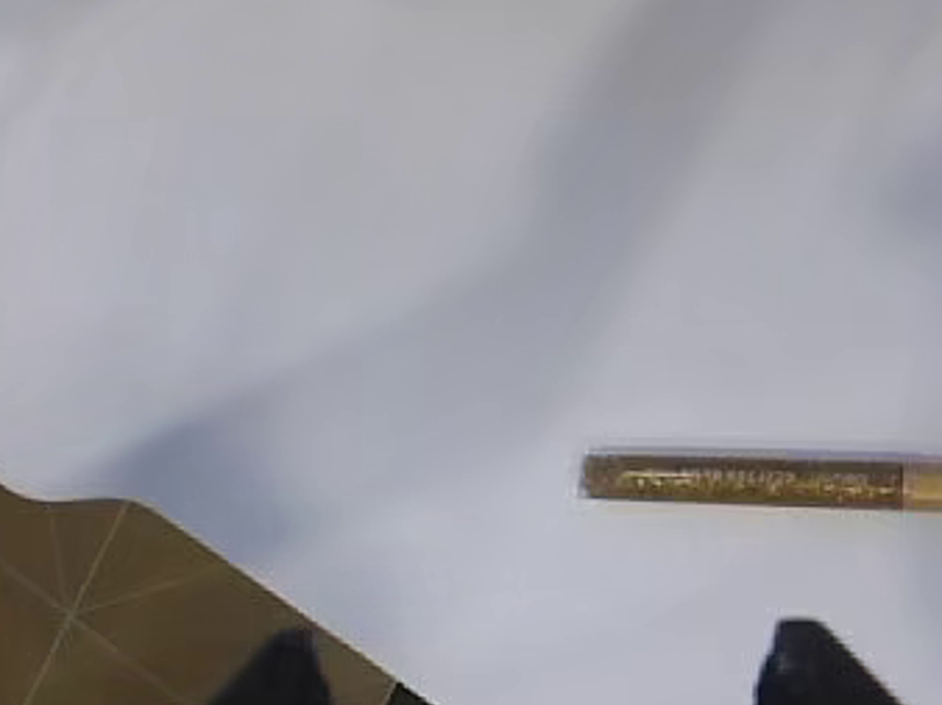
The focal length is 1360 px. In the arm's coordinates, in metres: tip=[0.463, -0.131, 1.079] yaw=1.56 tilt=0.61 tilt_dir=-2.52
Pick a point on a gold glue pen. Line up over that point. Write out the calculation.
Gold glue pen: at (806, 480)
Where the gripper would land: (895, 511)
Offset right in the picture ≈ -0.024 m
Offset up in the picture ≈ 0.009 m
Picture right, in the arm's axes = (cos(yaw), sin(yaw)) = (cos(1.56), sin(1.56)) = (0.011, 1.000)
Picture up, in the arm's axes = (-sin(yaw), cos(yaw)) = (-1.000, 0.011)
Move = offset right · picture right + offset up · picture up = -0.024 · (0.011, 1.000) + 0.009 · (-1.000, 0.011) = (-0.009, -0.024) m
Goal = tip + move = (0.463, -0.131) + (-0.009, -0.024) = (0.454, -0.155) m
Distance to move = √((-0.009)² + (-0.024)²) = 0.026 m
Lined up already (within 0.02 m)? 0.026 ≥ 0.02, so no
